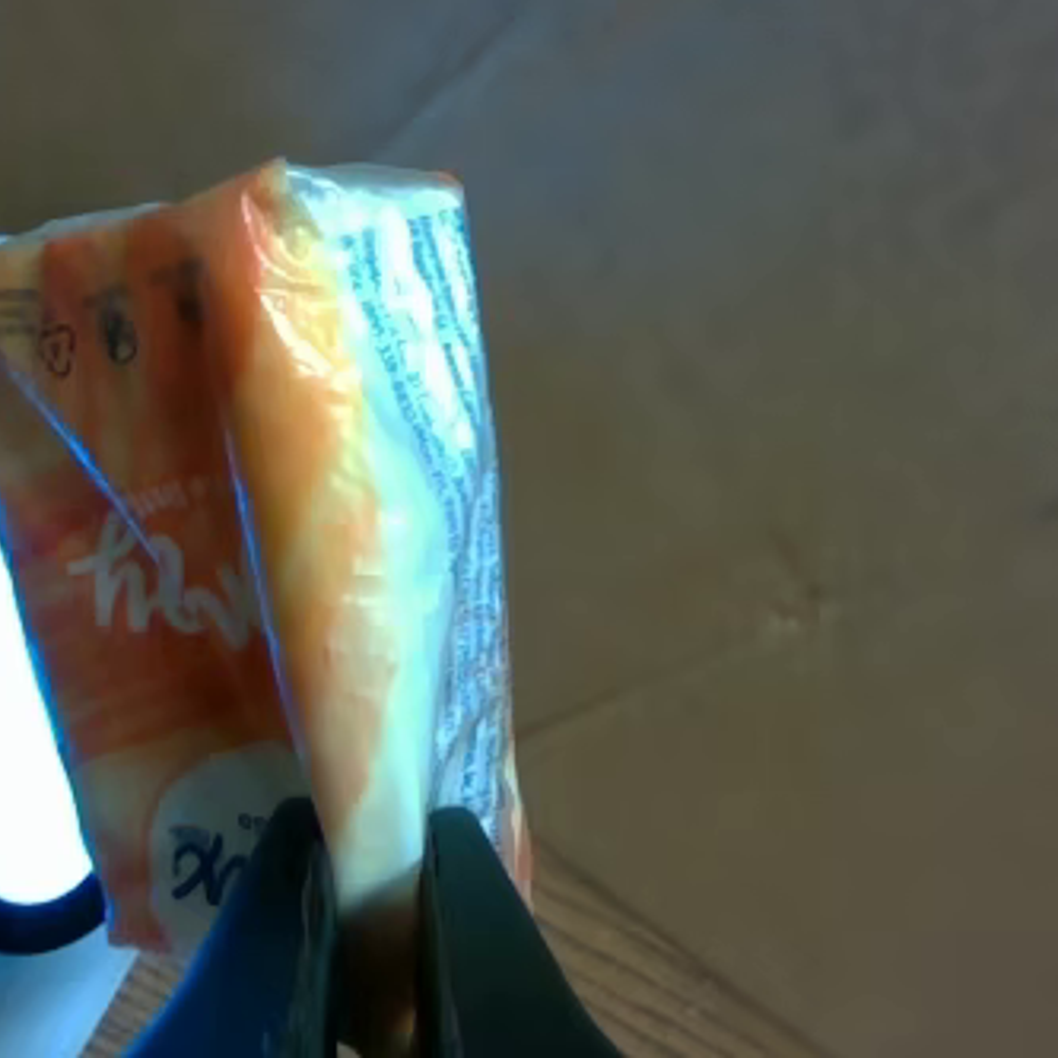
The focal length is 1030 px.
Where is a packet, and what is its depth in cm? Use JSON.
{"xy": [319, 395], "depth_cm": 7.5}
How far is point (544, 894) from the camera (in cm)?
29.6
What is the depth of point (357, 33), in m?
0.174
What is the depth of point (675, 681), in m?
0.261
